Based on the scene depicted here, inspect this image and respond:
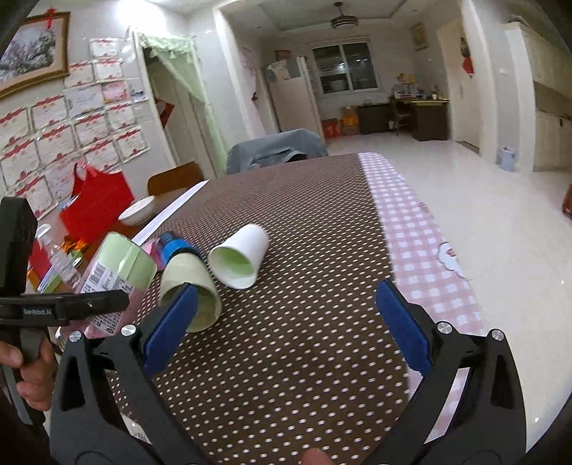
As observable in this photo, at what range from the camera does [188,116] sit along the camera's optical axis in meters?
2.141

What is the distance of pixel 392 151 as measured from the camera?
113.63 inches

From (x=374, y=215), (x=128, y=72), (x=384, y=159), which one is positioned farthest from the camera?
(x=128, y=72)

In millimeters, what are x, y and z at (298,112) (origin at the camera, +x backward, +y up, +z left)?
(-3525, 1887, -194)

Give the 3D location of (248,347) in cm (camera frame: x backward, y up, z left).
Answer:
(-21.8, -14.2, 4.3)

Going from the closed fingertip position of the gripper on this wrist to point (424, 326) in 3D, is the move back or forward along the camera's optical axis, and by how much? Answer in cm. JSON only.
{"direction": "back", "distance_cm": 6.3}

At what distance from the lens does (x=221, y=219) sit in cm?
52.2

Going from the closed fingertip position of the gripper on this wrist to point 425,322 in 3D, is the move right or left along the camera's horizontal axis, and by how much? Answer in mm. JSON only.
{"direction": "right", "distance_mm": 54}

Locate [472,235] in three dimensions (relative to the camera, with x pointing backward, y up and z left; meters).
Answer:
(-1.132, -0.101, -1.290)

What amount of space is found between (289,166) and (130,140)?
1.207 meters

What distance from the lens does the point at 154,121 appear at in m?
1.380

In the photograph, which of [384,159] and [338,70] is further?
[338,70]

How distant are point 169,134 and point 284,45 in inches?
135.26

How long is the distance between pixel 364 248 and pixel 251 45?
3.833m

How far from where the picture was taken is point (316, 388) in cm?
16.0

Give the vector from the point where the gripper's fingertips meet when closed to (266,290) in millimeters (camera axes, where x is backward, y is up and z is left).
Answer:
(-163, -59, 29)

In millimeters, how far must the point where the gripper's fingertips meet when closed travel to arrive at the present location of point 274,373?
129

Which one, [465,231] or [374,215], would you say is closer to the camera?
[374,215]

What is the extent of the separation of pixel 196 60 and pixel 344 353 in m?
2.779

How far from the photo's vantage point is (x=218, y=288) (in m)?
0.317

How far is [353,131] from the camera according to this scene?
431.7cm

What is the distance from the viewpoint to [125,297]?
0.466 feet

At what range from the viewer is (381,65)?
3.661m

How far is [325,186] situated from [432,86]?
14.290ft

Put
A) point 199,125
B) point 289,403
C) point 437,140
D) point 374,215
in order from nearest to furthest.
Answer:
1. point 289,403
2. point 374,215
3. point 199,125
4. point 437,140

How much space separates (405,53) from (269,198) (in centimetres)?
531.3

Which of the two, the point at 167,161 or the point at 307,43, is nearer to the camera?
the point at 167,161
